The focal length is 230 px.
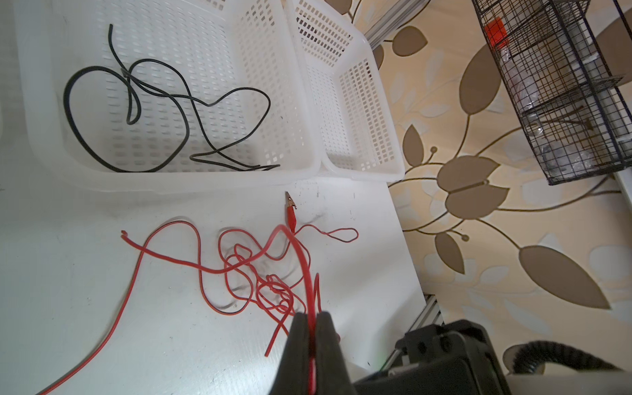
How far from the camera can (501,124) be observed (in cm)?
52.0

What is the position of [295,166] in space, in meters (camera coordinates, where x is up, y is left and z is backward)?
(0.041, 0.030, -0.324)

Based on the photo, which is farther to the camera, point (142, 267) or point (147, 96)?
point (147, 96)

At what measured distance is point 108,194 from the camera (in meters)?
0.237

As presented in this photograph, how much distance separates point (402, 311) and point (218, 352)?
0.426 meters

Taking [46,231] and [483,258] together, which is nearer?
[46,231]

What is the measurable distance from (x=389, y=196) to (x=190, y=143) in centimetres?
50.6

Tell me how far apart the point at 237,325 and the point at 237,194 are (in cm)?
16.4

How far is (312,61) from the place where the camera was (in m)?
0.543

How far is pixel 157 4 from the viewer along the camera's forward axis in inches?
12.61

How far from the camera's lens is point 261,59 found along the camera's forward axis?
1.194 feet

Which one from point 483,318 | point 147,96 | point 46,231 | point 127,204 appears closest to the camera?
point 46,231

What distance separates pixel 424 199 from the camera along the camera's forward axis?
65.7 cm

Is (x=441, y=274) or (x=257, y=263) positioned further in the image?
(x=441, y=274)

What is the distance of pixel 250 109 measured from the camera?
37.7 centimetres

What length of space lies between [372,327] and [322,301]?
14.5 cm

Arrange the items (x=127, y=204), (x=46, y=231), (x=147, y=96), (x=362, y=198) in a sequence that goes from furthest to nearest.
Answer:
(x=362, y=198) → (x=147, y=96) → (x=127, y=204) → (x=46, y=231)

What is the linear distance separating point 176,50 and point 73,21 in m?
0.105

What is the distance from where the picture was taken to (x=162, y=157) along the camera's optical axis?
0.903ft

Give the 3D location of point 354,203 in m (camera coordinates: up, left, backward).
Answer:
(-0.012, -0.088, -0.525)

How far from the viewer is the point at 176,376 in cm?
23.7

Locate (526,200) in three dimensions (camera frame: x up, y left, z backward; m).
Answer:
(-0.007, -0.466, -0.509)

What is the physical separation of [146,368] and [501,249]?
27.37 inches
